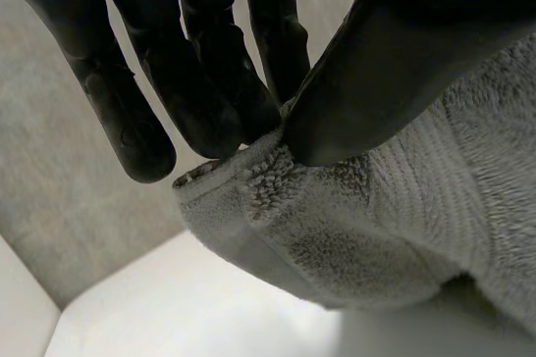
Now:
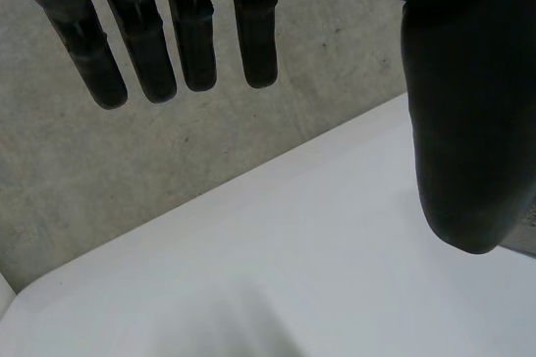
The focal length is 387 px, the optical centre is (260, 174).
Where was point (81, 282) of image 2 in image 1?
[123, 299]
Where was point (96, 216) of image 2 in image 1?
[129, 233]
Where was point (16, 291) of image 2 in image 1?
[60, 308]
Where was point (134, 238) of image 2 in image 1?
[167, 252]
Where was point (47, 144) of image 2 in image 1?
[79, 169]
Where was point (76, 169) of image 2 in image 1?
[107, 190]
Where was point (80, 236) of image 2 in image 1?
[116, 253]
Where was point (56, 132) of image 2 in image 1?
[87, 157]
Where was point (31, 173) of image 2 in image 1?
[67, 197]
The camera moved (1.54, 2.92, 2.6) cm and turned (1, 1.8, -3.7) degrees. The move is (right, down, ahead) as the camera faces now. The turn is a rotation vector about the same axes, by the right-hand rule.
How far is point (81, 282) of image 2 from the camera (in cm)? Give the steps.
Same point in image 1: (123, 299)
Lens distortion: small
Without the rotation = (123, 299) rotated by (-1, -1.8, 3.7) degrees = (100, 298)
Parallax in x = 100 - 81 = 19 px
Pixels from centre = 100 - 260 = -160 px
Depth = (focal length * move right - pixels from centre * move ahead) / parallax = (387 * 1.54 - (-160) * 2.6) / 19 = (595.98 - (-416)) / 19 = 1011.98 / 19 = 53.3 cm
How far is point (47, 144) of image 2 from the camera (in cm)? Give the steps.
Same point in image 1: (79, 169)
Lens distortion: small
Without the rotation = (79, 169) rotated by (-1, -1.8, 3.7) degrees = (65, 163)
Parallax in y = 163 - 144 = 19 px
Pixels from centre = 163 - 174 = -11 px
Depth = (focal length * move down - pixels from centre * move ahead) / parallax = (387 * 2.92 - (-11) * 2.6) / 19 = (1130.04 - (-28.6)) / 19 = 1158.64 / 19 = 61.0 cm
